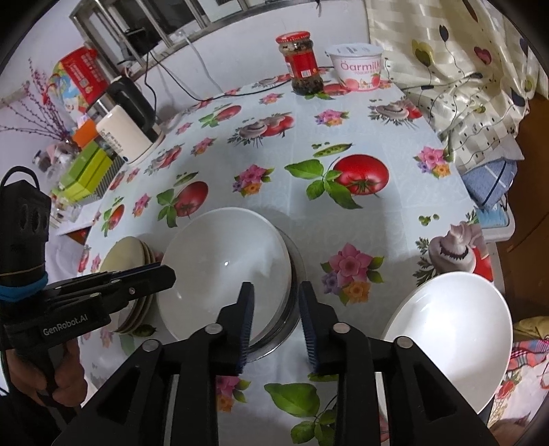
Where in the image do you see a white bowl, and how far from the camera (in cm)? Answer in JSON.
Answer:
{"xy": [222, 271], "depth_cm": 18.0}

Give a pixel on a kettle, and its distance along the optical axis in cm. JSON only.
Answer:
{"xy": [124, 133], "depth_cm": 39.6}

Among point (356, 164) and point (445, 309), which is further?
point (356, 164)

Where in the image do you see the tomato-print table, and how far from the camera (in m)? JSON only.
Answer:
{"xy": [274, 144], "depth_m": 0.302}

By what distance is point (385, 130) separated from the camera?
24.9 centimetres

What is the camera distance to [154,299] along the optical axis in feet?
0.791

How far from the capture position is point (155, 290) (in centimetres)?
13.7

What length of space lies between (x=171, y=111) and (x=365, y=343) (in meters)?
0.904

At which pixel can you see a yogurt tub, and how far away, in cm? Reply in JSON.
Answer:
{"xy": [357, 68], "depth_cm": 27.4}

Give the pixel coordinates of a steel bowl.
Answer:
[294,274]

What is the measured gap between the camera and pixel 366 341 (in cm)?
6.7

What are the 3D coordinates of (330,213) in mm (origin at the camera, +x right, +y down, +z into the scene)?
(59, -21, 217)

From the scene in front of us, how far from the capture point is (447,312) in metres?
0.107

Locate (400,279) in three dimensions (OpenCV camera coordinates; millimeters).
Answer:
(113, 41, 162)

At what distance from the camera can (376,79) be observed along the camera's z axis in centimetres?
29.3

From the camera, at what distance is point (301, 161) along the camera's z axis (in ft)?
0.877

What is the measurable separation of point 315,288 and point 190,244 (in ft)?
0.388

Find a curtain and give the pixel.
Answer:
[456,68]

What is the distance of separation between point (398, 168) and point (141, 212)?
42.3 cm

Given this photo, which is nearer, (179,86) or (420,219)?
(420,219)

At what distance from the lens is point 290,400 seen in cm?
14.2

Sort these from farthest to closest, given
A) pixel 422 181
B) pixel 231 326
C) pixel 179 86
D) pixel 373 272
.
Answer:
1. pixel 179 86
2. pixel 422 181
3. pixel 373 272
4. pixel 231 326

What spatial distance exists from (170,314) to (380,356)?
14.8cm
